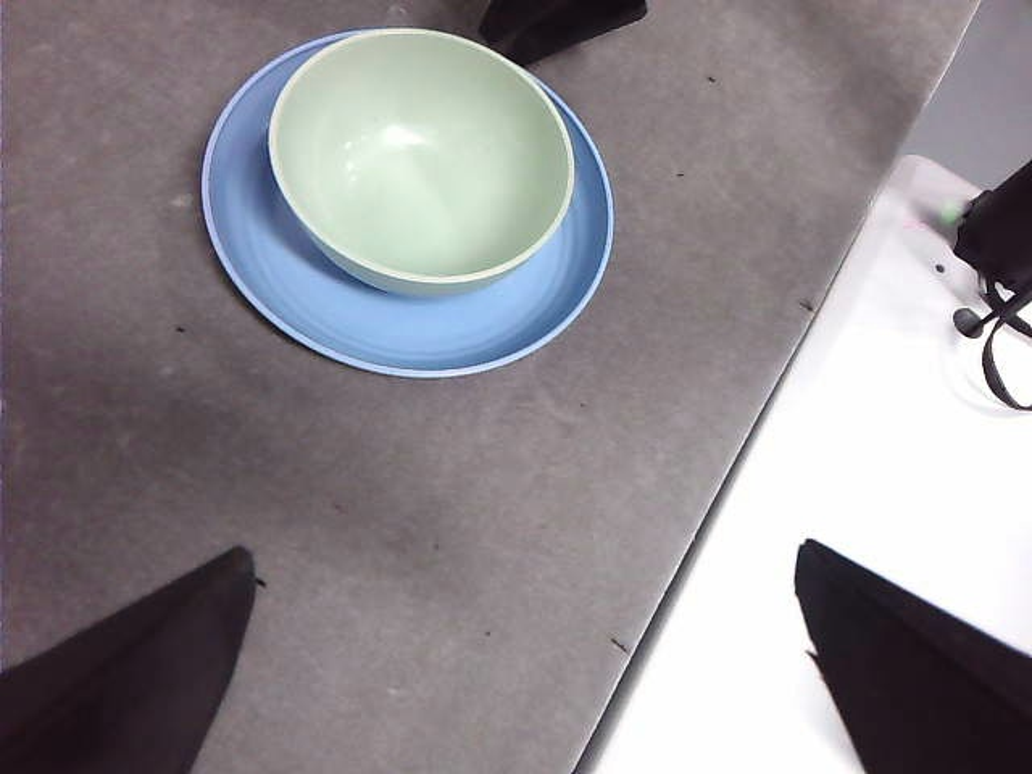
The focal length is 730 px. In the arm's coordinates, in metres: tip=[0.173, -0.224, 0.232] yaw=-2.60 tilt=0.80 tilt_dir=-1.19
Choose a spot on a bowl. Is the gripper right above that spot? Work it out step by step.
Bowl: pixel (421, 153)
Going straight down, the gripper lands at: (453, 662)
Error right in the picture: about -0.027 m
Error up in the picture: about 0.252 m
Picture right, in the arm's axes = (cos(yaw), sin(yaw)) = (cos(-2.60), sin(-2.60)) = (-0.857, -0.516)
Picture up, in the arm's axes = (-sin(yaw), cos(yaw)) = (0.516, -0.857)
Move = error right * picture right + error up * picture up = -0.027 * (-0.857, -0.516) + 0.252 * (0.516, -0.857) = (0.153, -0.202) m
Target = tip + move = (0.173, -0.224) + (0.153, -0.202) = (0.326, -0.426) m
Length of the move = sqrt(0.153^2 + (-0.202)^2) = 0.253 m
Lined up (within 0.02 m)? 0.253 >= 0.02, so no
